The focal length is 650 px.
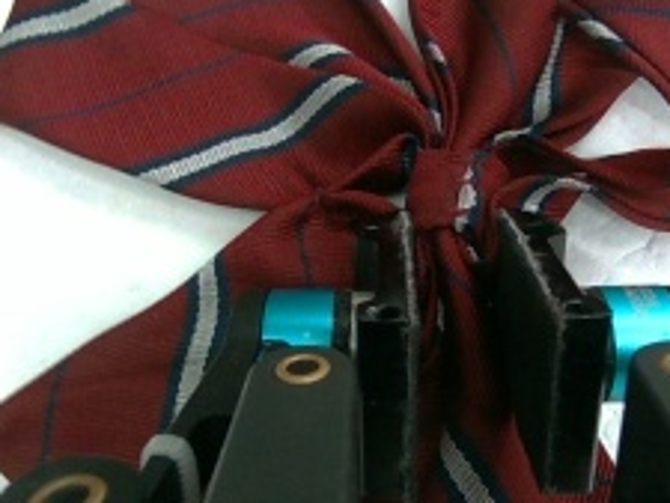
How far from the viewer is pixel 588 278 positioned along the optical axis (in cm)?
10.9

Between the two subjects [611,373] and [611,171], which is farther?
[611,171]

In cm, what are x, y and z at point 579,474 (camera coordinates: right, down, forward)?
(2.9, 2.7, 7.6)

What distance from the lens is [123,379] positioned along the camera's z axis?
91mm

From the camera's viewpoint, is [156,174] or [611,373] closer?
[611,373]

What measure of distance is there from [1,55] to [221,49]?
44 millimetres

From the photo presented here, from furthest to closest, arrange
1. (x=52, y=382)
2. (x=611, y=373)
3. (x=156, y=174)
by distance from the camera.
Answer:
(x=156, y=174) > (x=52, y=382) > (x=611, y=373)

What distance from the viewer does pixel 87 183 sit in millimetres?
123

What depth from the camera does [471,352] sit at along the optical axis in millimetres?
89

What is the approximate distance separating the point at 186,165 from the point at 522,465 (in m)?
0.068

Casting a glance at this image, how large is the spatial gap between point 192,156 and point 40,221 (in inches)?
1.50

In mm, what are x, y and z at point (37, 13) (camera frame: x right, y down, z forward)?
(-47, -38, 106)

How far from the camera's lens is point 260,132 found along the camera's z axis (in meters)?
0.100

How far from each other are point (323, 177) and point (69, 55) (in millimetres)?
45

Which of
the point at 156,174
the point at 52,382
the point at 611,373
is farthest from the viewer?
the point at 156,174

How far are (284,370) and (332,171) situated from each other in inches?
1.62

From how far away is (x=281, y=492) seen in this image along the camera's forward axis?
5.0 cm

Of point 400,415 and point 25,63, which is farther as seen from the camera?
point 25,63

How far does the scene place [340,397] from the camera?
0.200 ft

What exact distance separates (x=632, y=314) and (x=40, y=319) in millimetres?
97

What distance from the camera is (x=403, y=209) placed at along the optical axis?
95 millimetres

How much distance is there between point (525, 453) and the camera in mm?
86

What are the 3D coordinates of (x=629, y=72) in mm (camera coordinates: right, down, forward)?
(44, -27, 93)
